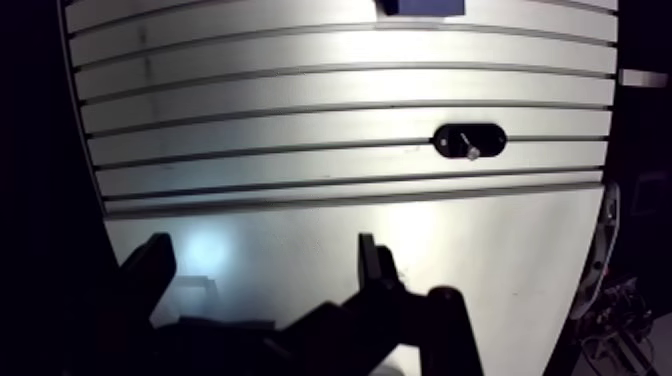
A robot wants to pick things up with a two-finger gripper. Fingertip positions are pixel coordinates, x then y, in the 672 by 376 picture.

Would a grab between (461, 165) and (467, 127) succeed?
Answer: Yes

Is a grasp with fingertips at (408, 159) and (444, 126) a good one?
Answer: No

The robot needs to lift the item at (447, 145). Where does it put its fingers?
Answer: [[466, 169], [476, 127]]

